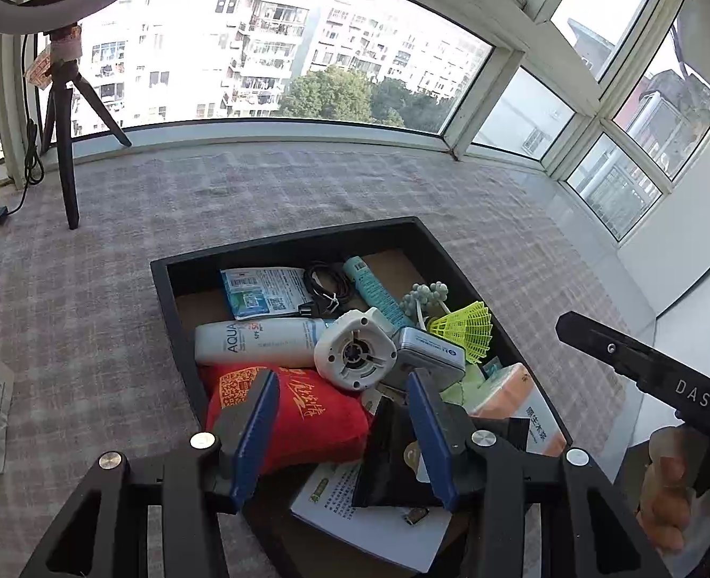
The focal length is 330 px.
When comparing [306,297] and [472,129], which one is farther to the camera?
[472,129]

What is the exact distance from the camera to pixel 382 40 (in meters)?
0.452

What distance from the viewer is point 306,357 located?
0.260 meters

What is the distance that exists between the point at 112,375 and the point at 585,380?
2.095 feet

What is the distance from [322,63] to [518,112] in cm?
66.6

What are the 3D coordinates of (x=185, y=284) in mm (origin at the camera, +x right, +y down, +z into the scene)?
(-151, -4, 267)

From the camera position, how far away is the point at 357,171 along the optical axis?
526mm

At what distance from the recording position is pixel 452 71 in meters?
0.578

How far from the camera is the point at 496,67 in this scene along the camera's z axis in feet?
1.858

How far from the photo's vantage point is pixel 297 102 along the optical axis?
49.5 centimetres

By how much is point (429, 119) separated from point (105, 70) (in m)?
0.662

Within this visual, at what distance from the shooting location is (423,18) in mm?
436

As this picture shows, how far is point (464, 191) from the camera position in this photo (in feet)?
2.107

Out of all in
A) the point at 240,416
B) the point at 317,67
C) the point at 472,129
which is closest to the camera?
the point at 240,416

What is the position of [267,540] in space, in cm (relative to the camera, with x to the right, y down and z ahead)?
(-5.2, 15.3, 15.1)

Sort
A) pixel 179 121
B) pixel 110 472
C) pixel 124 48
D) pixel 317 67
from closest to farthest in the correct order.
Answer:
pixel 110 472, pixel 124 48, pixel 179 121, pixel 317 67

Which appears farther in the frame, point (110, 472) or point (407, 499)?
point (407, 499)

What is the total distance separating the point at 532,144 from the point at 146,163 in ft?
3.912

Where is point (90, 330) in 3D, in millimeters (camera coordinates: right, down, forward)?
(-233, 37, 219)

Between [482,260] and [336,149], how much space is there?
31.5 centimetres

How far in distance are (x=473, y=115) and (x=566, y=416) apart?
0.660 m

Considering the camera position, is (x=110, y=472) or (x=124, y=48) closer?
(x=110, y=472)

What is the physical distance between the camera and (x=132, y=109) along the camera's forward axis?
340 mm
